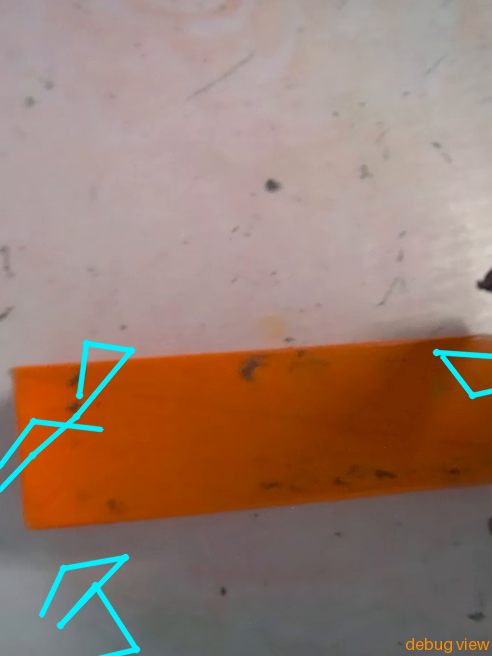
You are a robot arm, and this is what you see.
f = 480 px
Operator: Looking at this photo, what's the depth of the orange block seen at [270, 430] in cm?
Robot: Its depth is about 7.9 cm.
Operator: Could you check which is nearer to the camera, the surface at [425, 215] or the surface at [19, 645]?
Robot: Looks like the surface at [19, 645].
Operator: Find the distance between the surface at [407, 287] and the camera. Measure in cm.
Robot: 10.8 cm from the camera.
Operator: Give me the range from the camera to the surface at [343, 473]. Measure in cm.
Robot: Depth: 7.9 cm.
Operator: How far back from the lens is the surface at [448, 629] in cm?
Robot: Approximately 9.0 cm.
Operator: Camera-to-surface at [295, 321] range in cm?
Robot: About 10.3 cm from the camera.
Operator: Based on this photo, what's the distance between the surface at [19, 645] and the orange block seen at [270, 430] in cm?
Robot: Around 6.0 cm, point to point.
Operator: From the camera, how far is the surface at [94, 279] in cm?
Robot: Close to 9.9 cm.
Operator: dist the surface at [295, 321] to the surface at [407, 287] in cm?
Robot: Around 2.5 cm.
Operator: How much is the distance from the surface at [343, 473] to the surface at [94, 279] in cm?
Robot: It's about 6.0 cm.
